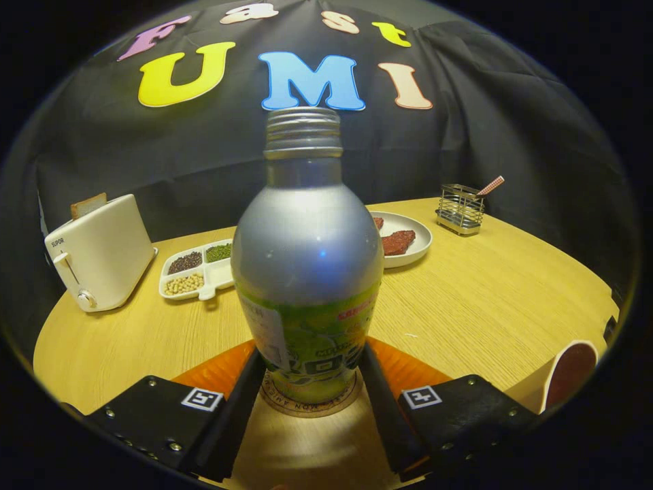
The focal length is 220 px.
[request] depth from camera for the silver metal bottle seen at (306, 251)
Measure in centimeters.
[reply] The depth is 6.6 cm.
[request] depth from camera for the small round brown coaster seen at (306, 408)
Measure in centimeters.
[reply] The depth is 10.9 cm.
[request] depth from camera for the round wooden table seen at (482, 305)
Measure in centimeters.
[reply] The depth is 20.7 cm.
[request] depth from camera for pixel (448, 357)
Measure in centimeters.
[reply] The depth is 15.1 cm.
